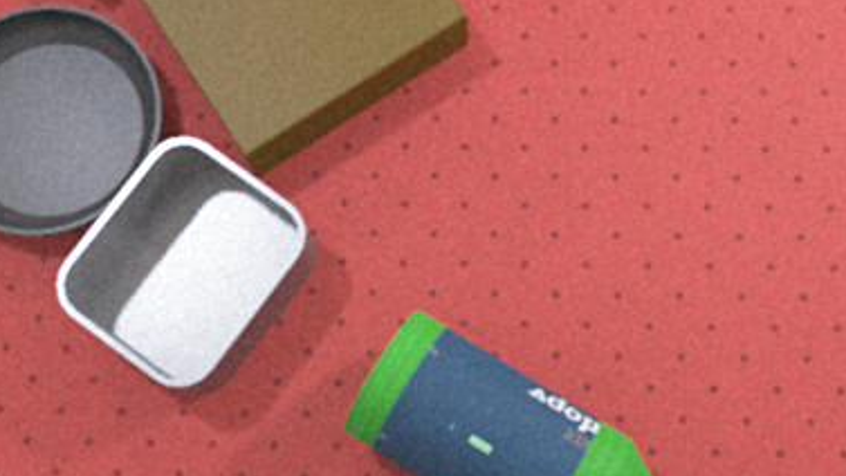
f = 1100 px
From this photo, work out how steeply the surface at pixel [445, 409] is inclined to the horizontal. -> 4°
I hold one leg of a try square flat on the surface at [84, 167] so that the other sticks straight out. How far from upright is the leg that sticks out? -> 0°
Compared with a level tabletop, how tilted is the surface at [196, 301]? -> 0°
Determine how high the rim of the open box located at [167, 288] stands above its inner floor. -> 4 centimeters
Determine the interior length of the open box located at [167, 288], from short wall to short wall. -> 9 centimeters
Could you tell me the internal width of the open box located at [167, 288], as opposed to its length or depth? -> 8 centimeters
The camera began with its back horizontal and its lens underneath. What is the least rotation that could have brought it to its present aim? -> 14°
